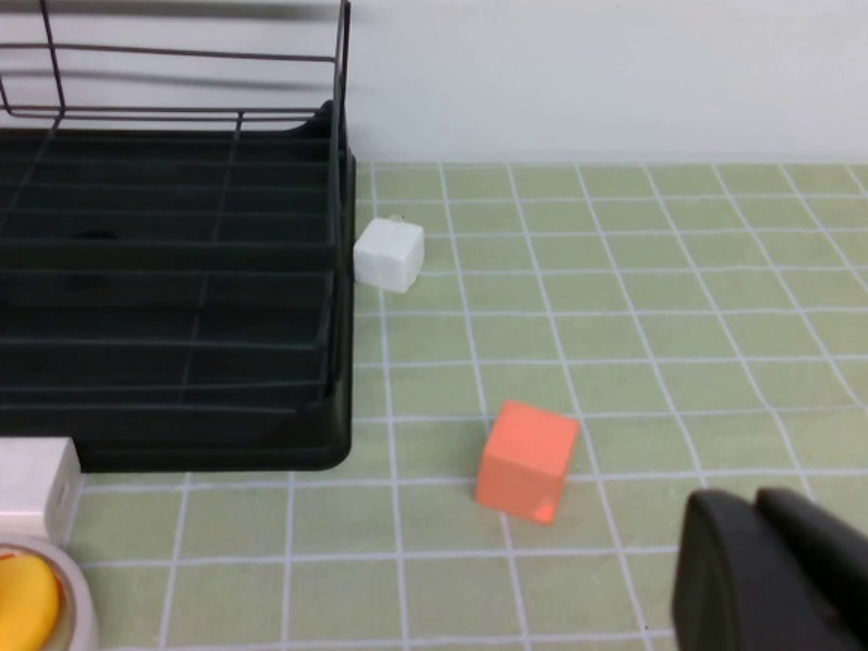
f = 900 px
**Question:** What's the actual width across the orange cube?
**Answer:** 35 millimeters

